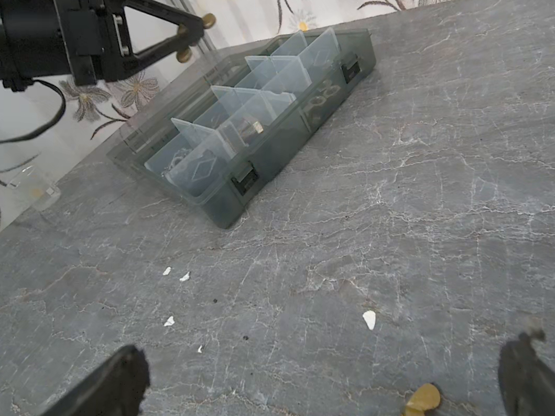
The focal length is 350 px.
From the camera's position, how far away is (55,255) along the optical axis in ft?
1.709

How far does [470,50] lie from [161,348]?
439 mm

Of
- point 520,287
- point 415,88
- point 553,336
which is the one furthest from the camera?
point 415,88

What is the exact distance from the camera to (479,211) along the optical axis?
253 millimetres

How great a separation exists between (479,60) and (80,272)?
52.4 centimetres

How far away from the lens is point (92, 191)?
2.026ft

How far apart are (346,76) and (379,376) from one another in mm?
337

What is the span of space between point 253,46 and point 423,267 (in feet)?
2.237

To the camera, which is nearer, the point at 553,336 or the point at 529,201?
the point at 553,336

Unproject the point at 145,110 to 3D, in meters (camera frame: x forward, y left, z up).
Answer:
(0.794, 0.286, 0.204)

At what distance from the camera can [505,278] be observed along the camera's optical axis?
0.215m

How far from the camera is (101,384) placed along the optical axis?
95 millimetres

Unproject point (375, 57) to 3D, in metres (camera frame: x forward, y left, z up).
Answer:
(0.463, -0.137, 0.195)

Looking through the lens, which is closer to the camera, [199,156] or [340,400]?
[340,400]

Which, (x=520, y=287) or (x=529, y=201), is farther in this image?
(x=529, y=201)

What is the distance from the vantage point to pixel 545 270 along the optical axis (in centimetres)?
20.6

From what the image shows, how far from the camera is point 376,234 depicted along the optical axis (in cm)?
28.4

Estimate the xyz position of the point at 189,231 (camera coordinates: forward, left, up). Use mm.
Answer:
(409, 94, -22)

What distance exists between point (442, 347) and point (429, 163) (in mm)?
154

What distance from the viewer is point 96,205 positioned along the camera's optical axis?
57.0 centimetres

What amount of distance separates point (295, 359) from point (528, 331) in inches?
5.63

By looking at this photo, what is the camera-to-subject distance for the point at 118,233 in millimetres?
480

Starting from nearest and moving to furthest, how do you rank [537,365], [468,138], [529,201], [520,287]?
[537,365] < [520,287] < [529,201] < [468,138]
